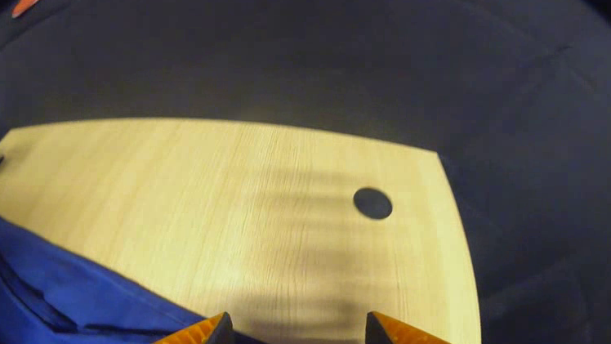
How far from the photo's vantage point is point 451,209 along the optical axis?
360 mm

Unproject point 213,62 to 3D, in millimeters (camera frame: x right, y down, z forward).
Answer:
(-114, -164, 296)

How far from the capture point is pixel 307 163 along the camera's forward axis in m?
0.380

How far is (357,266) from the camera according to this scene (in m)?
0.267

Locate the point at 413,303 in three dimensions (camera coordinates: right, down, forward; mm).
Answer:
(123, 159, 236)

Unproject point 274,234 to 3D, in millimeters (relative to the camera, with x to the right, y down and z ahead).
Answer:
(-34, 80, 284)

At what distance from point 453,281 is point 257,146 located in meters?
0.345

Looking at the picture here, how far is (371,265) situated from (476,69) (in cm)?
31.2

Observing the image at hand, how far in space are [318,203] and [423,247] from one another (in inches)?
5.97

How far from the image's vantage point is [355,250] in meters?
0.283

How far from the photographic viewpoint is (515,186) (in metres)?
0.404

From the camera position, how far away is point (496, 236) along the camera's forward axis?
44.9 centimetres

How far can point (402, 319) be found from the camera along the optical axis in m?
0.221

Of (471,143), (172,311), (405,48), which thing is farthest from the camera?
(471,143)

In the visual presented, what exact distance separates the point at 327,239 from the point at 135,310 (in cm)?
23.1

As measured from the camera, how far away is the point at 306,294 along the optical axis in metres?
0.234

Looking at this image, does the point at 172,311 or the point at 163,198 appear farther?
the point at 163,198

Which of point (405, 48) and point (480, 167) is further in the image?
point (480, 167)

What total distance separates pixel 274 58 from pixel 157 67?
16.5 cm

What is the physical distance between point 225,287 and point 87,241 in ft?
0.638

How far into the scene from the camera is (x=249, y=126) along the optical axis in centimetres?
41.5

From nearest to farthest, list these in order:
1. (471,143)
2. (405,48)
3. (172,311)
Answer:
(172,311) < (405,48) < (471,143)

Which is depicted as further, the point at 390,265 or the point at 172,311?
the point at 390,265
